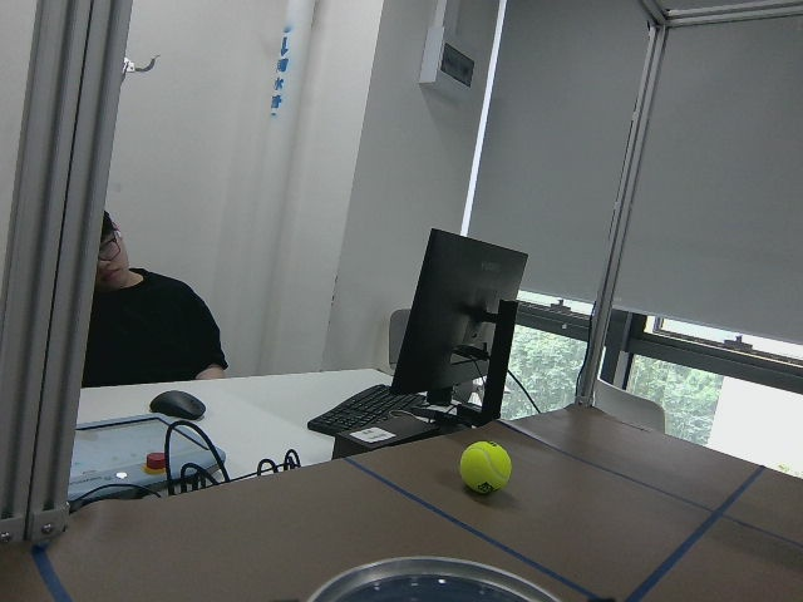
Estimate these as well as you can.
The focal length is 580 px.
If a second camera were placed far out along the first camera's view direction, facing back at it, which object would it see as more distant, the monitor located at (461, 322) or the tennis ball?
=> the tennis ball
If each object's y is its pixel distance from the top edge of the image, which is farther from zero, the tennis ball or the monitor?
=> the tennis ball
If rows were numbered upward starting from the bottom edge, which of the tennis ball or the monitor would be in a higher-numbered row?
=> the monitor
